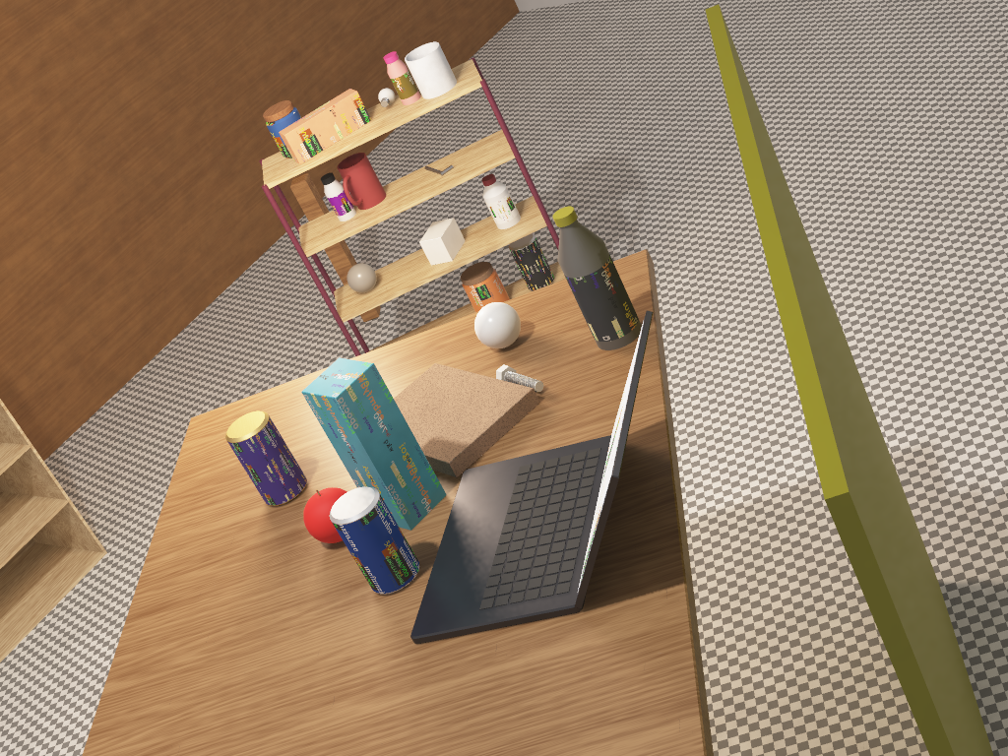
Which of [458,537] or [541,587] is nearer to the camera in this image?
[541,587]

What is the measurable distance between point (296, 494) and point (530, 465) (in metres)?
0.38

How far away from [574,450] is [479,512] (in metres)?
0.14

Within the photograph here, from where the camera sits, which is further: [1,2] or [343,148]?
[1,2]

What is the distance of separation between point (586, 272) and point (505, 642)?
1.879 feet

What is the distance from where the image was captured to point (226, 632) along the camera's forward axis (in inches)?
83.53

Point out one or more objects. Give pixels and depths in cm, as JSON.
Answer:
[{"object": "ball", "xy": [497, 325], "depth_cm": 238.5}, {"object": "box", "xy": [374, 439], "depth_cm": 208.1}]

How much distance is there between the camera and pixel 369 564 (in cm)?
201.4

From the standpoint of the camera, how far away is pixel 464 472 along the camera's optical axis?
217.3cm

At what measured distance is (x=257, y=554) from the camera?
2.25m

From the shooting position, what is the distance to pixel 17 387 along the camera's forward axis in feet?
15.17

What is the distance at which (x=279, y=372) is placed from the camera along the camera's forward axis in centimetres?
453.3

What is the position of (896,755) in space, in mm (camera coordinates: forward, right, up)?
(2560, 595, -573)

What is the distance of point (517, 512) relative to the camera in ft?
6.72

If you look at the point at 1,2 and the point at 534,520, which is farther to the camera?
the point at 1,2

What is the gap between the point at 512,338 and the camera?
94.51 inches

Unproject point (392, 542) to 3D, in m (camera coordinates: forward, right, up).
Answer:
(2.011, -0.133, -0.196)

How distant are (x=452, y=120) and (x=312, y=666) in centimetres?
374.6
